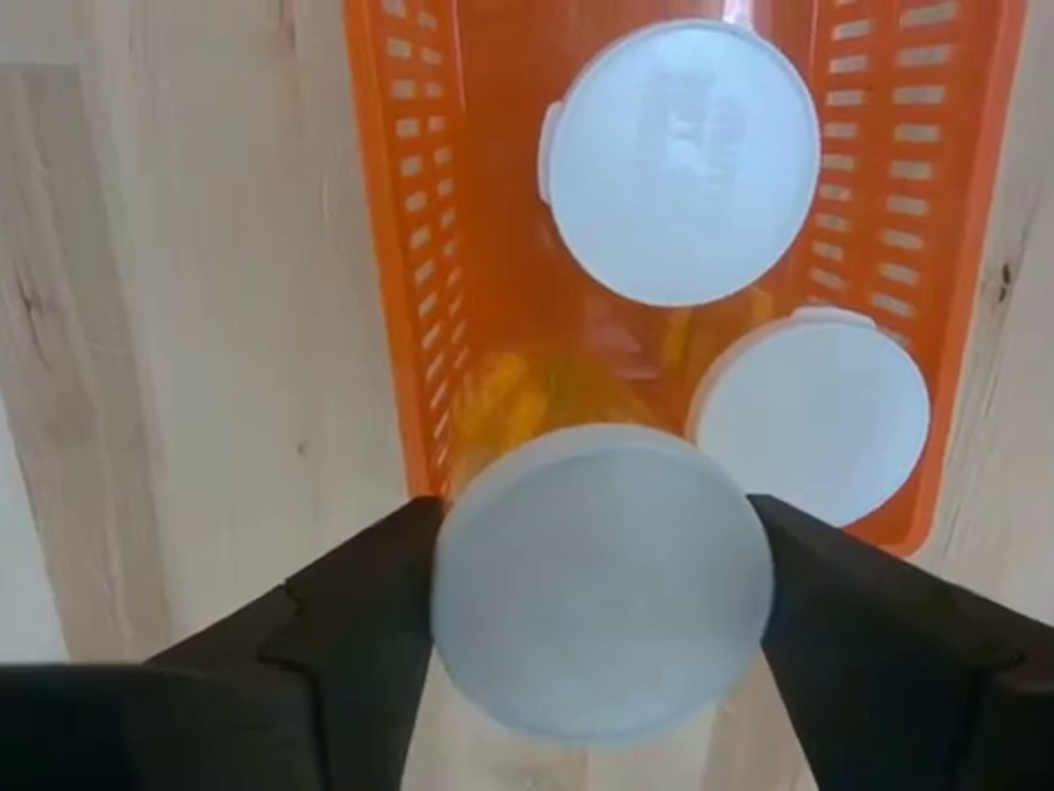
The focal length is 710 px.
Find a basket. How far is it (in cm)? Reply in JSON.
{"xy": [466, 64], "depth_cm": 17.1}
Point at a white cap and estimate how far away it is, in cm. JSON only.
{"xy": [681, 130], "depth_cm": 11.2}
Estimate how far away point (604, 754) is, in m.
0.26
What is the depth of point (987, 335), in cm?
20.1
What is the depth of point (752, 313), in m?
0.19
